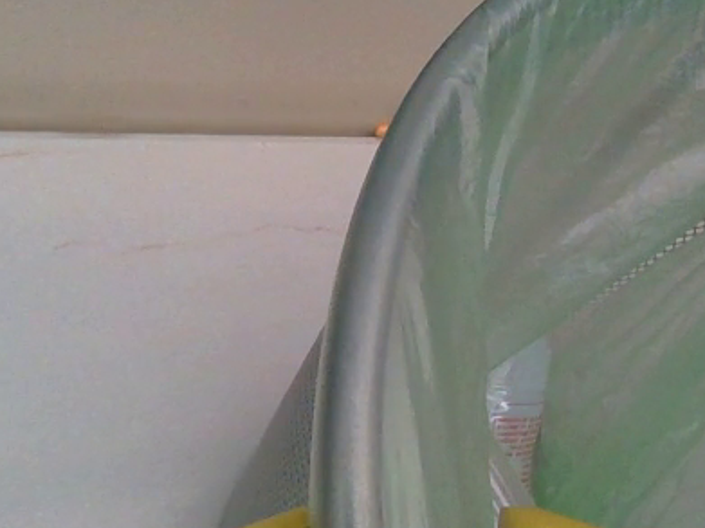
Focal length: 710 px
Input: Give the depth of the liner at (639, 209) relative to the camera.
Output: I'd estimate 0.202 metres.
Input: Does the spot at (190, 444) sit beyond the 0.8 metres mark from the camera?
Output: no
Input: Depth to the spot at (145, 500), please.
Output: I'd say 0.333 metres.
